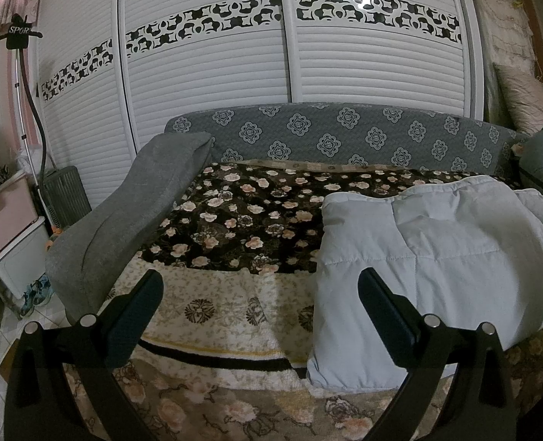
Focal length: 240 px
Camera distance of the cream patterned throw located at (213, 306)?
about 34 cm
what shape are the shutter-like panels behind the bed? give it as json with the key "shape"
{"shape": "rectangular"}
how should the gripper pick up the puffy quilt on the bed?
pinch a fold and lift slowly
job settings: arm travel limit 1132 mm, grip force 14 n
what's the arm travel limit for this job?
1132 mm
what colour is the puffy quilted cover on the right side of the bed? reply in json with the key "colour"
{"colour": "white"}
